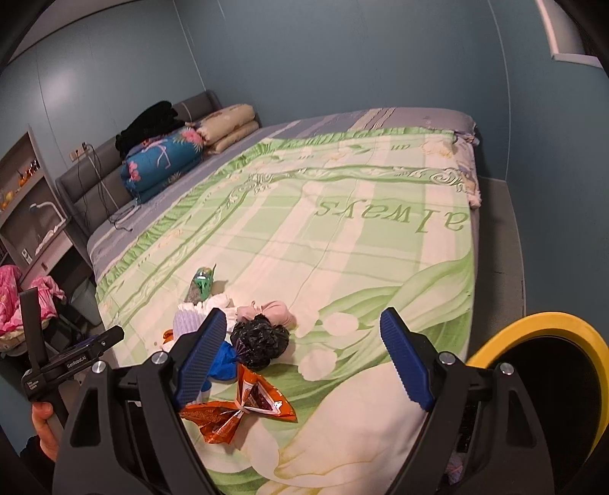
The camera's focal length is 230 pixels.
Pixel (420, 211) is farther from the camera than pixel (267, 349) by 16.0 cm.
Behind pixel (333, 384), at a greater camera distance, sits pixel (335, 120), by 110.5 cm.
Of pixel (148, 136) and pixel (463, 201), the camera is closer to pixel (463, 201).
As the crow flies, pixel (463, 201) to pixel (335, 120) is 119.9 cm.
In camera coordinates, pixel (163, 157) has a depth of 127.4 cm.
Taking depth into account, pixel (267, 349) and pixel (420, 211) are 37.5 cm apart.
